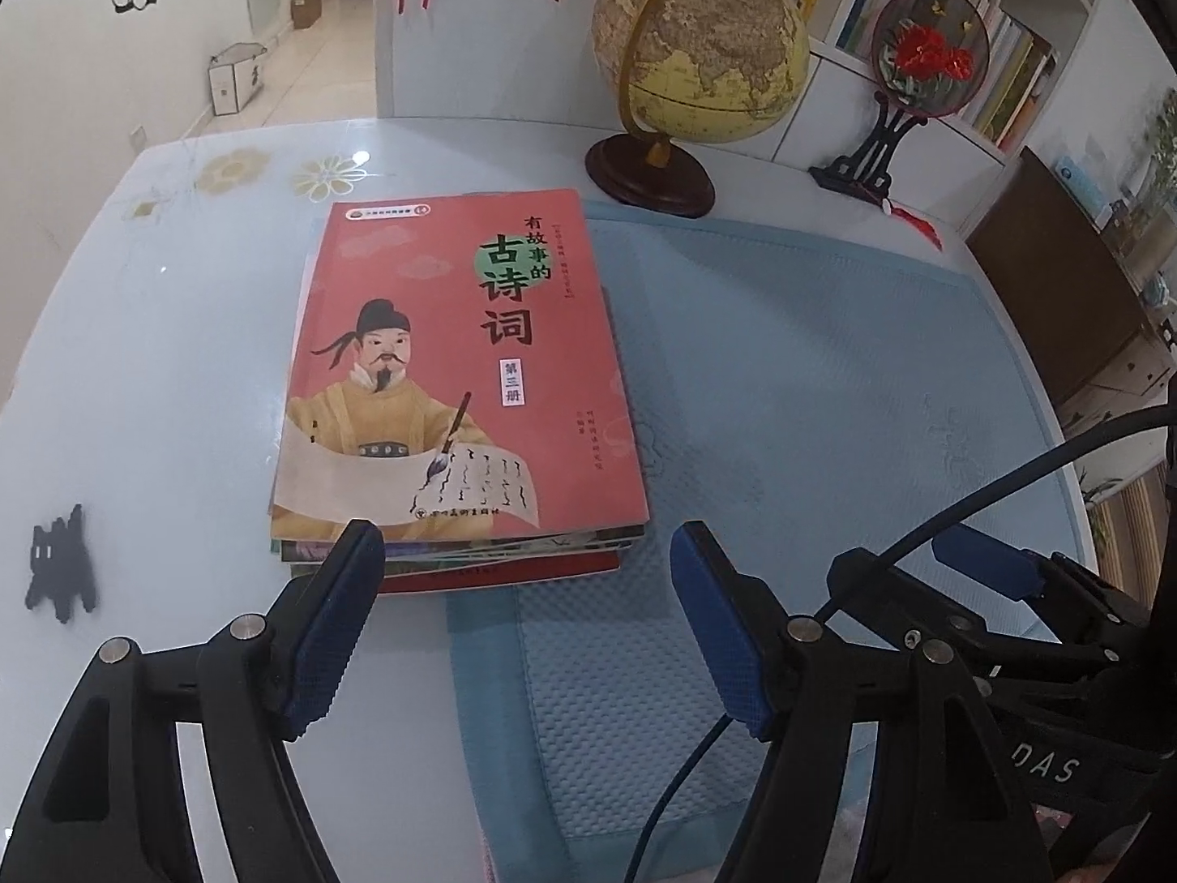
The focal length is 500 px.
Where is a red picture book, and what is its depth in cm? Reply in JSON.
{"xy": [458, 407], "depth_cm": 21.4}
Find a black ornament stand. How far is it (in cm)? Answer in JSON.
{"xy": [859, 176], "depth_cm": 50.9}
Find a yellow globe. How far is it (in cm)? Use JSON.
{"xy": [720, 70], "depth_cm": 26.1}
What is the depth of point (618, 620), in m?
0.224
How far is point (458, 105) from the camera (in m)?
0.444
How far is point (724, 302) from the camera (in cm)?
35.2
